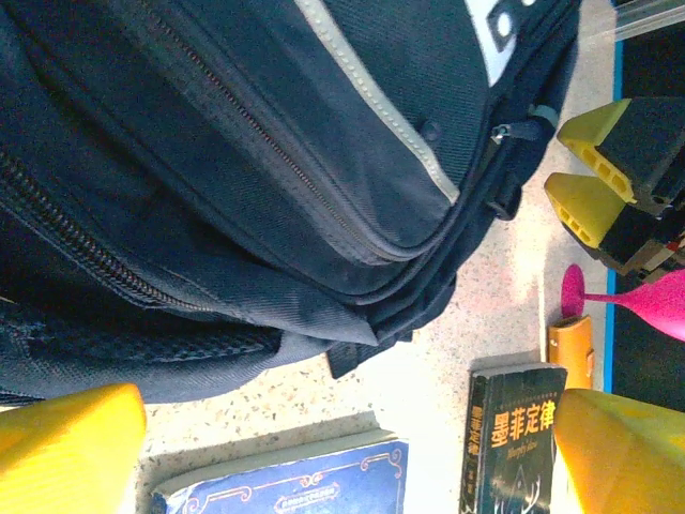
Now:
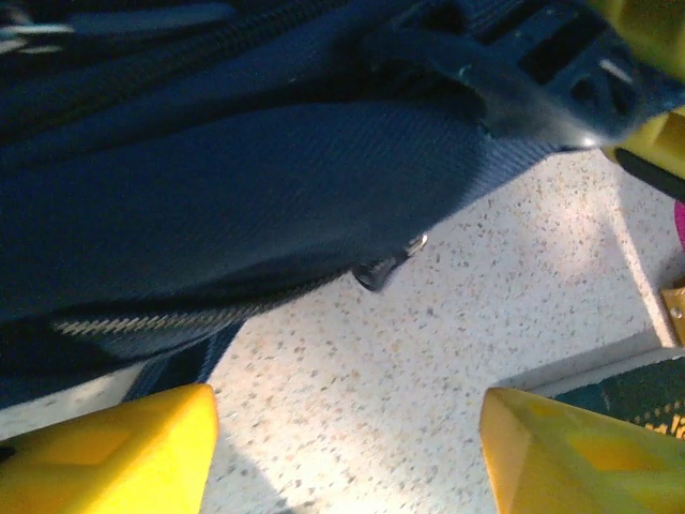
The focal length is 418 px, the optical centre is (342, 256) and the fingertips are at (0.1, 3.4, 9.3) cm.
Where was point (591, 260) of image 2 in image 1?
[525, 298]
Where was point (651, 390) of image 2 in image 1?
[536, 384]
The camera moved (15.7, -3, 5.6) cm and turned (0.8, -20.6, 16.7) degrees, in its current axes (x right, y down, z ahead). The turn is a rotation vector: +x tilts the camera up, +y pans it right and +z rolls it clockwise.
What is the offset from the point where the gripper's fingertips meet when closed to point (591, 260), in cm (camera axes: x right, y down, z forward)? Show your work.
Match in image 1: (525, 298)
Lens distortion: small
With the camera's turn undone = (525, 298) rotated by (-0.8, 20.6, -16.7) degrees = (754, 221)
Shift in x = 754 - 591 = 163 px
Pixels from centre = 754 - 342 = 412 px
Depth = (focal length * move right - pixels from centre * move ahead) / shift = (418 * 15.7 - 412 * 5.6) / 163 = (6562.6 - 2307.2) / 163 = 4255.4 / 163 = 26.1 cm
Right of the camera ≈ 15.7 cm
Down from the camera ≈ 0.3 cm
From the fingertips = (right, down, depth) - fingertips = (15.7, 0.3, 26.1) - (0.1, 3.4, 9.3) = (15.6, -3.1, 16.8) cm
Is that point where the fingertips would close? no
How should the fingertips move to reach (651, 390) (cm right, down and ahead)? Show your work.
Match in image 1: (536, 384)
Lens distortion: small
With the camera's turn undone = (536, 384) rotated by (-0.8, 20.6, -16.7) degrees = (811, 324)
Shift in x = 811 - 651 = 160 px
Pixels from centre = 811 - 342 = 469 px
Depth = (focal length * move right - pixels from centre * move ahead) / shift = (418 * 15.7 - 469 * 5.6) / 160 = (6562.6 - 2626.4) / 160 = 3936.2 / 160 = 24.6 cm
Right of the camera ≈ 18.4 cm
Down from the camera ≈ 8.0 cm
From the fingertips = (right, down, depth) - fingertips = (18.4, 8.0, 24.6) - (0.1, 3.4, 9.3) = (18.3, 4.6, 15.3) cm
Is that point where the fingertips would close? no
